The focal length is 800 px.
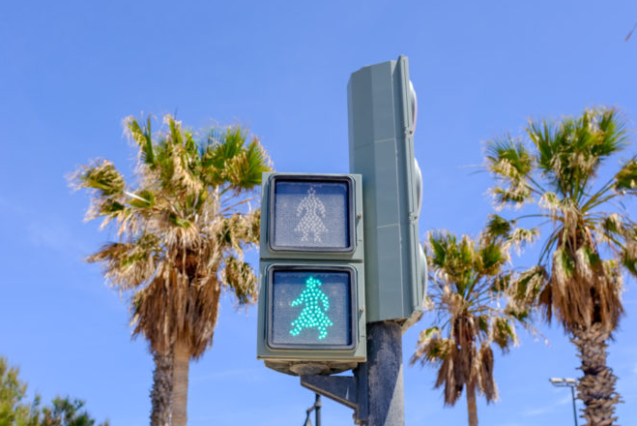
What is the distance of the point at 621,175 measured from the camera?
18529mm

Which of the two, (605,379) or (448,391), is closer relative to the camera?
(605,379)

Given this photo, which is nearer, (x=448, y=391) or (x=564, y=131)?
(x=564, y=131)

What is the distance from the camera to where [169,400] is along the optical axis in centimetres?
1853

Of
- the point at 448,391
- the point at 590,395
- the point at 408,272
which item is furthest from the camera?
the point at 448,391

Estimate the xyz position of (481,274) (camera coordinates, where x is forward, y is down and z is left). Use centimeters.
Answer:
(2495, 190, -506)

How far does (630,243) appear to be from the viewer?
18.1 meters

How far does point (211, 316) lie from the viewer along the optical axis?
17576 mm

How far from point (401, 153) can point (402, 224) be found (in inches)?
13.1

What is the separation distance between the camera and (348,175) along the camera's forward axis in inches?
142

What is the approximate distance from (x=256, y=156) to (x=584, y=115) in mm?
7638

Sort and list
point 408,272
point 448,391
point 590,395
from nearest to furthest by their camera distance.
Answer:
1. point 408,272
2. point 590,395
3. point 448,391

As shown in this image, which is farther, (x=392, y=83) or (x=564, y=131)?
(x=564, y=131)

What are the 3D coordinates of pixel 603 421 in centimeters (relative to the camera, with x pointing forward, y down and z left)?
(1709, 443, -606)

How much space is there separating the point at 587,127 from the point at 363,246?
16.3 m

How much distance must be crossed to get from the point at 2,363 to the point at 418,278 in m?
17.6

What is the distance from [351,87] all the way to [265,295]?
1.14 meters

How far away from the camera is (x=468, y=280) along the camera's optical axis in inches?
983

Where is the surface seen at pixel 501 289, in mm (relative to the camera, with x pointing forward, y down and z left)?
(24573, 2347, -5578)

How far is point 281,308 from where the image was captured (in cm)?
343

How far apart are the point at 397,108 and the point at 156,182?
14.9 meters

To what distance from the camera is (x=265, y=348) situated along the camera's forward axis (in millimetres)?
3357

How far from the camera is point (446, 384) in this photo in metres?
25.0
